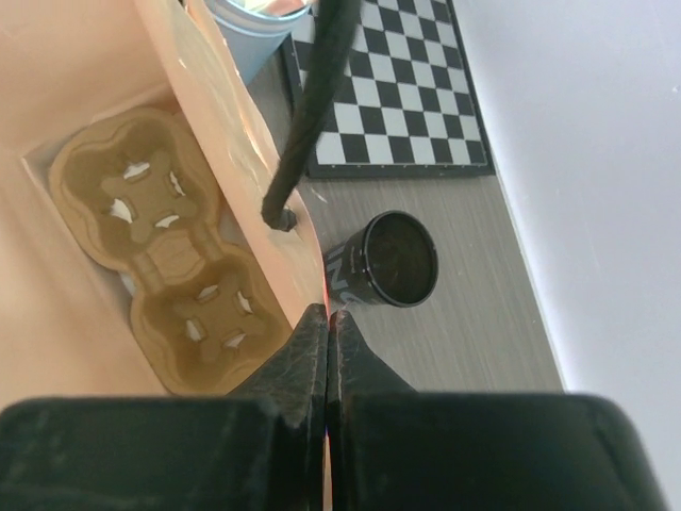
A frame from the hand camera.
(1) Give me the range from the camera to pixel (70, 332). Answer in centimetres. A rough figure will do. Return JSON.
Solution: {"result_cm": 34}
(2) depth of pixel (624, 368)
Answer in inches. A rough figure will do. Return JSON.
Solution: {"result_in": 25}
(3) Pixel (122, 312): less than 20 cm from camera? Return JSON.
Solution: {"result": false}
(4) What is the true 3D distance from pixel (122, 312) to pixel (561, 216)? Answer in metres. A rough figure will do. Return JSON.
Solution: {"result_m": 0.59}
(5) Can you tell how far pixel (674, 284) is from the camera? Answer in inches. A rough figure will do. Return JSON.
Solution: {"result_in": 23}
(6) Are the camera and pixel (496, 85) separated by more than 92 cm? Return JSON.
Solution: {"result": false}
